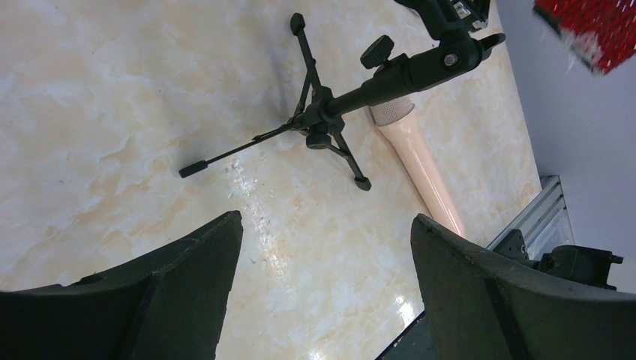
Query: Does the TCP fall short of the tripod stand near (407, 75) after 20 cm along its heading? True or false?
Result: false
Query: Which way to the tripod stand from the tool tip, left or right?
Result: right
